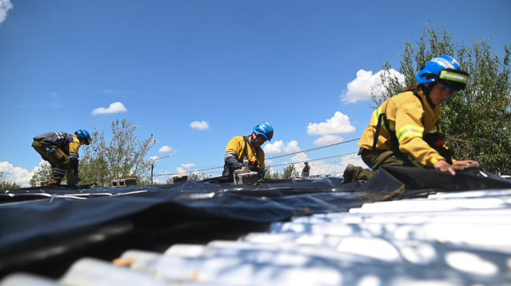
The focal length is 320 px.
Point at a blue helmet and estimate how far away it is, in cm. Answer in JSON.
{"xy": [443, 73], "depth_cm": 188.4}
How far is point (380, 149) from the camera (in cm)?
225.8
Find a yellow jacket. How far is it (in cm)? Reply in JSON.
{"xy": [405, 126], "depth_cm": 184.9}
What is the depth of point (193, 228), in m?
0.947
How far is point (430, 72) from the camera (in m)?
1.962
